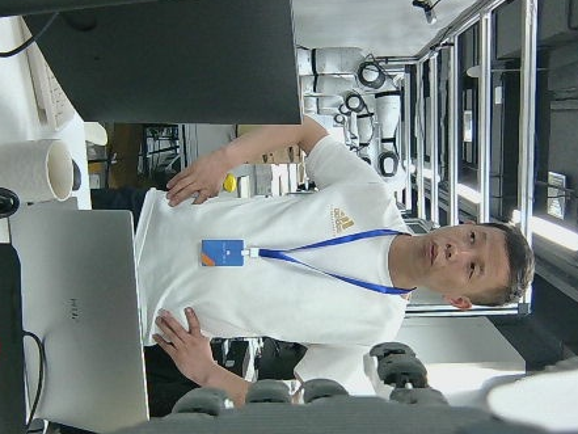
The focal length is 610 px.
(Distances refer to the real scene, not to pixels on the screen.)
The Euclidean distance from the point at column 203, row 269 to the point at column 67, row 302 measures 318mm.
The point at column 296, row 236 lies at a distance from the point at column 223, row 38 of about 477mm.
The camera is separated from the point at column 180, row 63 by 769mm.
The estimated depth of the point at column 67, row 302 from the camera is 859mm.
The camera sees the point at column 223, row 38 at a depth of 724mm.
The estimated depth of the point at column 389, row 300 from the camera is 1114mm.
Along the camera's viewing axis, the point at column 203, row 269 is 1135mm out.
The point at column 379, row 220 lies at roughly 1141mm from the camera.
